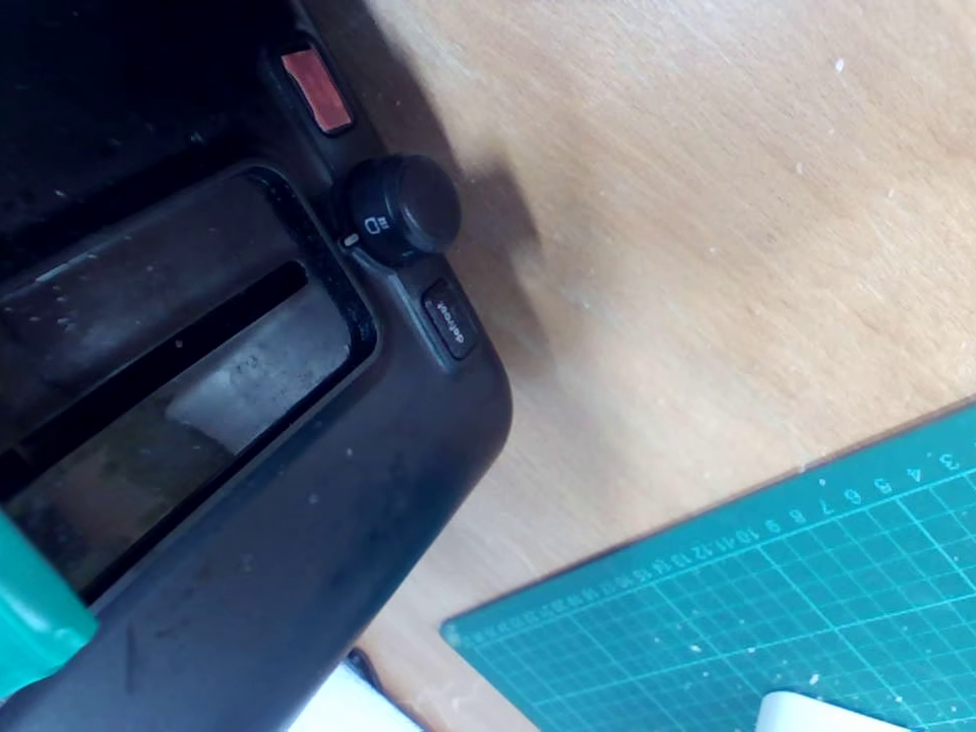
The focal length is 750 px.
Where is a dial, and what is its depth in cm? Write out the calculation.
Position in the image: (404, 209)
Edges: (345, 227), (455, 190)
Span in pixels = sqrt((455 - 345)^2 + (227 - 190)^2) = 116 px
Real span ≈ 4.1 cm
Depth = focal length * real span / span in pixels = 750 * 4.1 / 116 = 26.5 cm
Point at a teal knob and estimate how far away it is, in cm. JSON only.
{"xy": [13, 600], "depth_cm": 13.9}
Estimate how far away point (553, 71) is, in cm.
27.9
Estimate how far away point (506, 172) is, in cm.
31.0
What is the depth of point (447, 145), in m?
0.315
